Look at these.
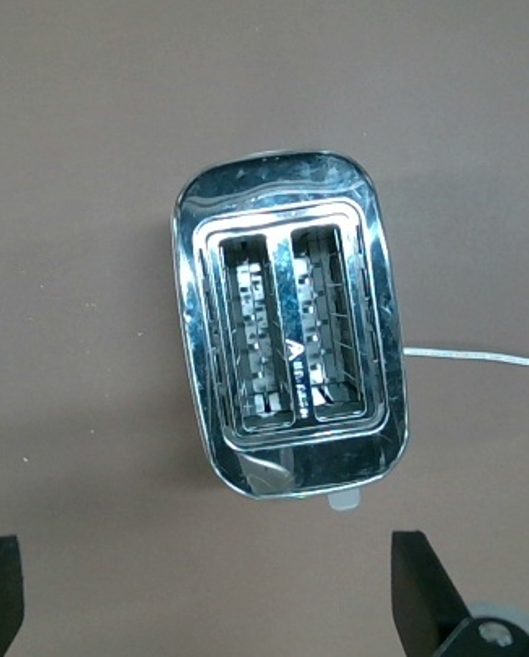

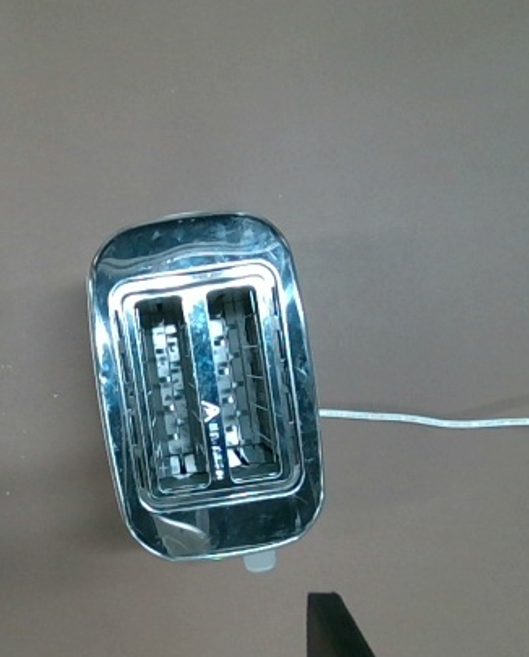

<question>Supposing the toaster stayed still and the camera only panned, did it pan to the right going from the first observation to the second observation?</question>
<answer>yes</answer>
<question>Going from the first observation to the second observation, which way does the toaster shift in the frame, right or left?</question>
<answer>left</answer>
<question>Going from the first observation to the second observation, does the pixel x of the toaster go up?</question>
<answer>no</answer>
